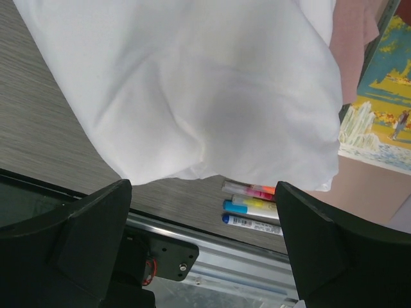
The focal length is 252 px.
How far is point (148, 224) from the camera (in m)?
0.338
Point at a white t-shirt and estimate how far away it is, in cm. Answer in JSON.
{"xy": [192, 83], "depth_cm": 17.1}
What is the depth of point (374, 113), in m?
0.262
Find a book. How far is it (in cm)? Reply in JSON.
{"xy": [385, 96], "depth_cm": 25.6}
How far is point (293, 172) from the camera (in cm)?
19.3
